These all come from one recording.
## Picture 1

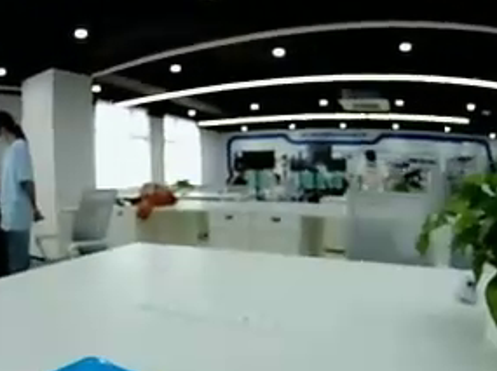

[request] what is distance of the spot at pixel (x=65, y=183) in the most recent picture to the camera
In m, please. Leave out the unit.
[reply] 3.66
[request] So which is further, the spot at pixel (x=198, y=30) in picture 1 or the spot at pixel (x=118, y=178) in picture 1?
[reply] spot at pixel (x=118, y=178) in picture 1
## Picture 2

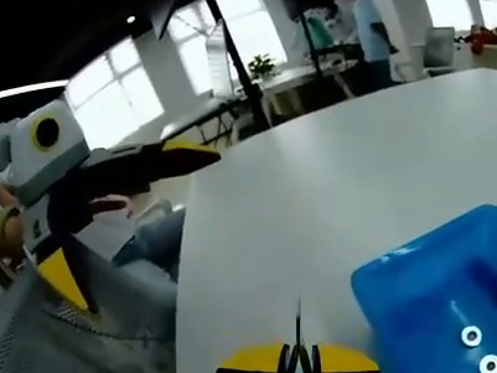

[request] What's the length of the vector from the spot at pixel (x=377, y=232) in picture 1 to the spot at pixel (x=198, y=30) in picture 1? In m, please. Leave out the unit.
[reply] 2.98
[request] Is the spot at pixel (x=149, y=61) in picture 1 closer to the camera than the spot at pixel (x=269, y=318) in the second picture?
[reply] No.
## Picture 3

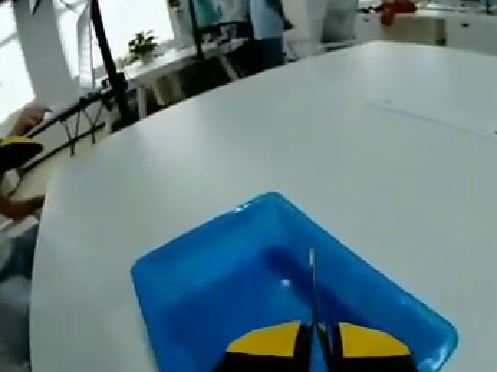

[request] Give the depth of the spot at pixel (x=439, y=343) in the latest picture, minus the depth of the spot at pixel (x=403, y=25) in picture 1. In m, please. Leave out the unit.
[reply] -3.27
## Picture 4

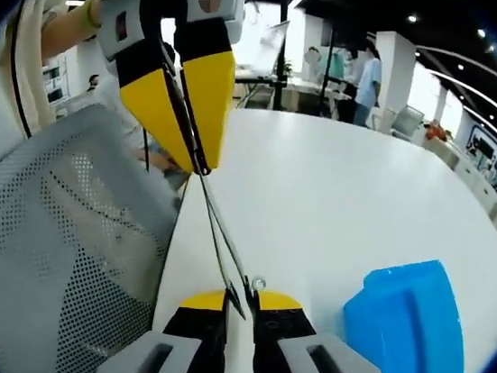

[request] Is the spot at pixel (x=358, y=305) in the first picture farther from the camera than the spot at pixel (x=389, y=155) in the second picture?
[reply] Yes.
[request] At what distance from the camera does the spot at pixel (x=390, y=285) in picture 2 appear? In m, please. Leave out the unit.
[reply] 0.14
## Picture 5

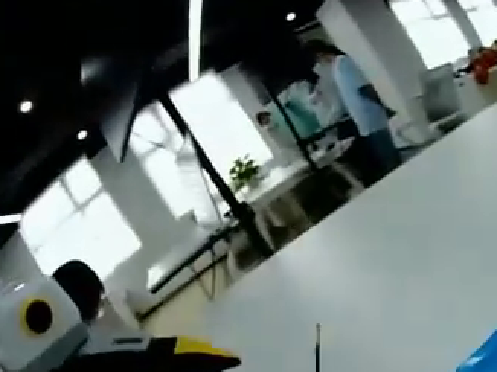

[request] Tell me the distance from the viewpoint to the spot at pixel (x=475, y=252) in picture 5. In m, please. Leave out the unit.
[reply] 0.29
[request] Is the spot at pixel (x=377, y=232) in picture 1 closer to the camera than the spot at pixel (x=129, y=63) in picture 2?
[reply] Yes.
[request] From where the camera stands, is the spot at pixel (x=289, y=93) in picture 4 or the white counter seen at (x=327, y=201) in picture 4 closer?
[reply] white counter seen at (x=327, y=201) in picture 4
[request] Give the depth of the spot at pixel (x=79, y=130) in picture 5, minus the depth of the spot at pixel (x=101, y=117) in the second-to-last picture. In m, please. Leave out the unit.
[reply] 3.52
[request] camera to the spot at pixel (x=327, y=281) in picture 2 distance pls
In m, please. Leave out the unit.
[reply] 0.20
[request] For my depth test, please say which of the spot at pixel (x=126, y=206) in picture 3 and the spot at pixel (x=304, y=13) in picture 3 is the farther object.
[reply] spot at pixel (x=304, y=13) in picture 3
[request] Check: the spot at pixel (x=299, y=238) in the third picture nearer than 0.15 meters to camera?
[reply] No.
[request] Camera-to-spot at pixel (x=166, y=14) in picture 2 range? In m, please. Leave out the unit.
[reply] 0.71
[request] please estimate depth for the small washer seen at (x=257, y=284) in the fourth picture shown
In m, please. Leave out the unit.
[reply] 0.15
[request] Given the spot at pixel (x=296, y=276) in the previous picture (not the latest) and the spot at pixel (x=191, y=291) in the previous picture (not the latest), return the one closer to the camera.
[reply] spot at pixel (x=191, y=291) in the previous picture (not the latest)
